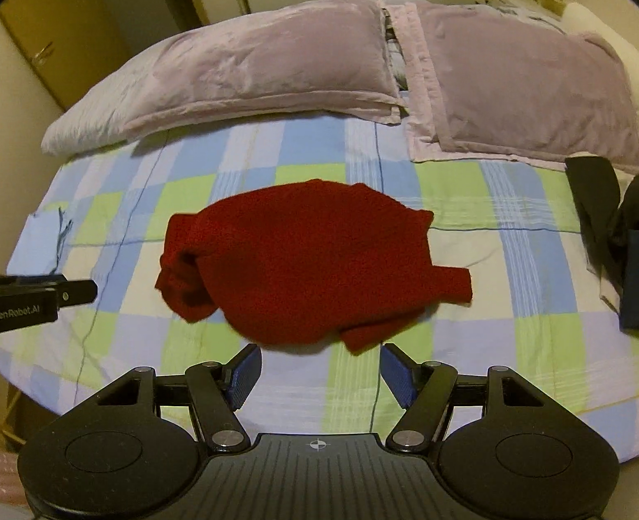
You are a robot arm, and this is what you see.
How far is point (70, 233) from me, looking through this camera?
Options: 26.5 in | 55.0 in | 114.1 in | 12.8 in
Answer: 26.5 in
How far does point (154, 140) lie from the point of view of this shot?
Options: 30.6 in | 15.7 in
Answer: 30.6 in
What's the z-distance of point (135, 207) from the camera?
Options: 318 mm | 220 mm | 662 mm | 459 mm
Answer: 662 mm
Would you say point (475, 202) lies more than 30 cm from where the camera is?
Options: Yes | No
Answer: Yes
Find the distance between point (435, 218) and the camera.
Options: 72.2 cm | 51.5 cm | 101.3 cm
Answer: 51.5 cm
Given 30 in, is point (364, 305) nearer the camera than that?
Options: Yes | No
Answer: Yes
